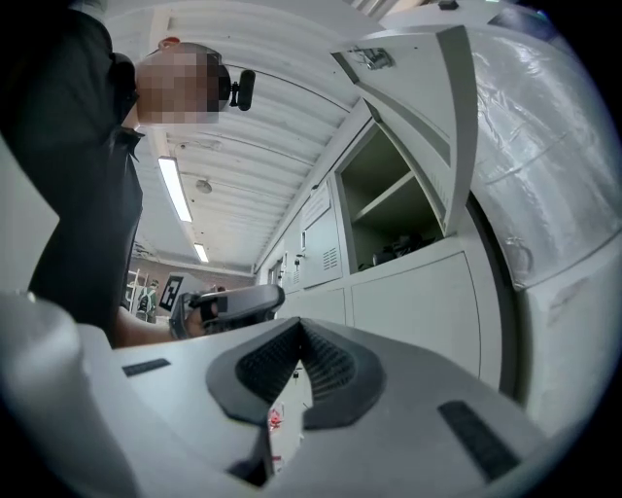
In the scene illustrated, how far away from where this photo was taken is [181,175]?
5.077 feet

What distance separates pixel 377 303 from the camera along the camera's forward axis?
0.945ft

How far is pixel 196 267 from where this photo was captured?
3.823 m

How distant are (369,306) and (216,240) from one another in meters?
3.737

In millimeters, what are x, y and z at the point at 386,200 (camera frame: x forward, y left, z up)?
(390, -231, 137)

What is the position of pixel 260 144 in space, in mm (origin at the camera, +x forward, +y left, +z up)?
(1394, 515, 1141)

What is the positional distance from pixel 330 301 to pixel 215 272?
4.814m

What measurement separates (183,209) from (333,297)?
2.297 meters

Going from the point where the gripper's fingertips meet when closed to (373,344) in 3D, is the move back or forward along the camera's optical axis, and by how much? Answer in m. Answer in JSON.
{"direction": "back", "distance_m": 0.040}

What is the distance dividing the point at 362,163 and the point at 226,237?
3307 mm

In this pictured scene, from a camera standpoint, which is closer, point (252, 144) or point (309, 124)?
point (309, 124)

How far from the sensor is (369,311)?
30.1 centimetres

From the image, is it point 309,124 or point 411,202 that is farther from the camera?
point 309,124

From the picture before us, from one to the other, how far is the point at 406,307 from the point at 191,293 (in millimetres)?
340

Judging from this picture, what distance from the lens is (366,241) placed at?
464 mm

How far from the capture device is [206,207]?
217.7 cm

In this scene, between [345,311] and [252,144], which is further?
[252,144]

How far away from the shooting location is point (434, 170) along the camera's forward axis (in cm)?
16.8

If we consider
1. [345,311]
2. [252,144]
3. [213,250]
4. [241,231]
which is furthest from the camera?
[213,250]

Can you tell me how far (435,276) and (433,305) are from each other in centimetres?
4.8

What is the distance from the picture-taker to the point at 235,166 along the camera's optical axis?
5.255ft

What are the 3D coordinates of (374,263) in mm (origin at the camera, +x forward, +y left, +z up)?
(338, -163, -38)

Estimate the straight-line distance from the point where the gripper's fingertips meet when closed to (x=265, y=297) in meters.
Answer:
0.059

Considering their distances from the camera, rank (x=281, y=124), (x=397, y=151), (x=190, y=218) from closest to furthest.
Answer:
(x=397, y=151)
(x=281, y=124)
(x=190, y=218)

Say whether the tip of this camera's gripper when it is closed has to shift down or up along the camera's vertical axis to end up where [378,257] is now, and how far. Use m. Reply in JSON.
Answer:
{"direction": "up", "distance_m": 0.029}

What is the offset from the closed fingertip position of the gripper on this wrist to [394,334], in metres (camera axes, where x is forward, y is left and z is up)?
(0.129, -0.174, -0.114)

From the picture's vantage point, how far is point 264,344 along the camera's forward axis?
69 millimetres
